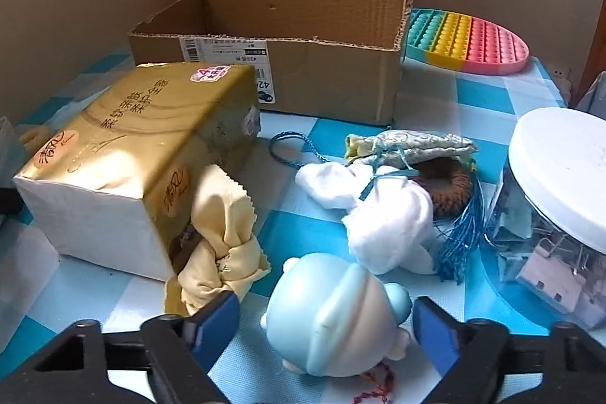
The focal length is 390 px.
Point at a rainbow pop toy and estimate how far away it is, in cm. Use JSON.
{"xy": [456, 41], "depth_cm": 40.7}
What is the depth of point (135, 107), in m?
0.19
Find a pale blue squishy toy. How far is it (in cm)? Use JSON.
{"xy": [332, 320], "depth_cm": 12.3}
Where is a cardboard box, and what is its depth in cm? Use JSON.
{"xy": [327, 53], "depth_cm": 24.9}
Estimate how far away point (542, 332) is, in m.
0.16
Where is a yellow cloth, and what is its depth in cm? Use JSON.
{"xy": [229, 259], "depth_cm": 16.7}
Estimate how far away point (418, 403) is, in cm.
14.1
